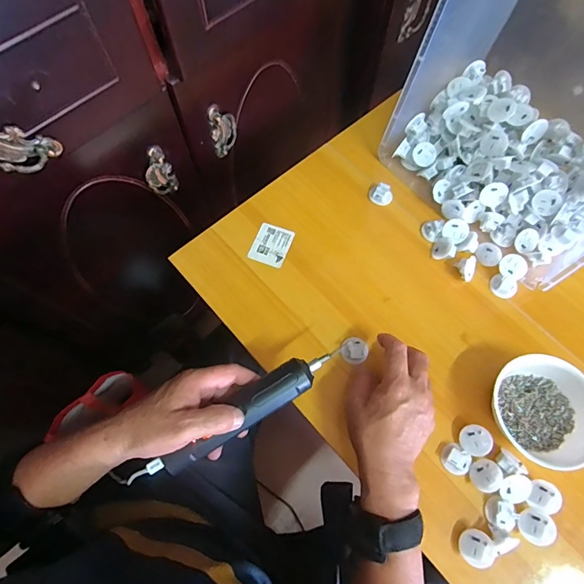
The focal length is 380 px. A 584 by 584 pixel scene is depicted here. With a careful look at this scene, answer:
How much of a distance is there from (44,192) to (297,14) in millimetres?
381

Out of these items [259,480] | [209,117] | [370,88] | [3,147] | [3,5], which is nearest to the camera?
[3,5]

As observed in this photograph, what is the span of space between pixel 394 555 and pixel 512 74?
580 mm

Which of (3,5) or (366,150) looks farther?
(366,150)

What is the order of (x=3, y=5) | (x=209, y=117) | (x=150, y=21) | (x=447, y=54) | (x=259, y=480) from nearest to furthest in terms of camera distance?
(x=3, y=5)
(x=150, y=21)
(x=447, y=54)
(x=209, y=117)
(x=259, y=480)

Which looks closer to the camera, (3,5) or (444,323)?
(3,5)

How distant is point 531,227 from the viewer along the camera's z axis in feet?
1.657

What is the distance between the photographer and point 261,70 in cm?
53.8

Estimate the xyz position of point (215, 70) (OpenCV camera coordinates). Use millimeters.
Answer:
(-94, -271, 478)

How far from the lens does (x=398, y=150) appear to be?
0.553 meters

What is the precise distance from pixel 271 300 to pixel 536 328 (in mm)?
342

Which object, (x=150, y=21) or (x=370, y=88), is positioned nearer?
(x=150, y=21)

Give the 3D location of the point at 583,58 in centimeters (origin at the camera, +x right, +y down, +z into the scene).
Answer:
(33.5, -26.8, 44.8)

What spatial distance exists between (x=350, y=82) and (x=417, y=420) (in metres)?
0.579

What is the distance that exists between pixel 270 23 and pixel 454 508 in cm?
60.7

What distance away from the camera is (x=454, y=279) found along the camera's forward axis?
20.10 inches

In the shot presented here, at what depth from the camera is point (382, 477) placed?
35.1 centimetres

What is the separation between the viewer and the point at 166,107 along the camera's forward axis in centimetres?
46.7

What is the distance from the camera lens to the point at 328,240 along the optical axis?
0.534m

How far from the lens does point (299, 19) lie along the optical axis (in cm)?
51.1

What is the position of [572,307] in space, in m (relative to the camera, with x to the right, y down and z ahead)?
(0.371, 0.021, 0.505)

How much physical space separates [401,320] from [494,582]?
0.288m

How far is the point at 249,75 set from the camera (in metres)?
0.527
